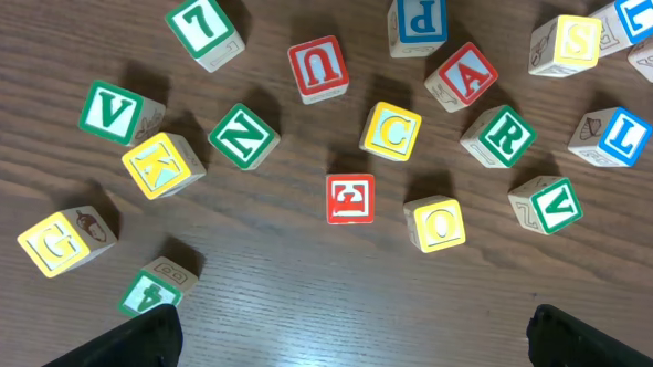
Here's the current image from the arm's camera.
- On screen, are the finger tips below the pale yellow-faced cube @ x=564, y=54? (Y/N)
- Y.
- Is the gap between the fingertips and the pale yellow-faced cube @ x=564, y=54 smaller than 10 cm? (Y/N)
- N
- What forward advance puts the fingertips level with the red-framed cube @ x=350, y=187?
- It's 13.2 cm.
